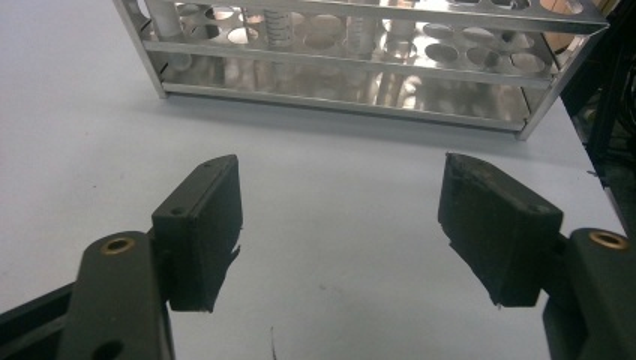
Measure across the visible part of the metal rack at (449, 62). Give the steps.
Real size ≈ 24.4 cm
Edge pixels: (147, 69), (575, 69)
Size in the image = 575 - 147 = 428 px
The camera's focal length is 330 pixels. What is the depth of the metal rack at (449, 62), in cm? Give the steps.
Distance = focal length · real size / size in the image = 330 · 24.4 / 428 = 18.8 cm
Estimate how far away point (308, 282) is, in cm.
14.5
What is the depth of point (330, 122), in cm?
21.1
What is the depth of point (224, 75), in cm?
20.7
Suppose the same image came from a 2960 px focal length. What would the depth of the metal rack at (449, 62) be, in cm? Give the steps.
Distance = focal length · real size / size in the image = 2960 · 24.4 / 428 = 168.7 cm
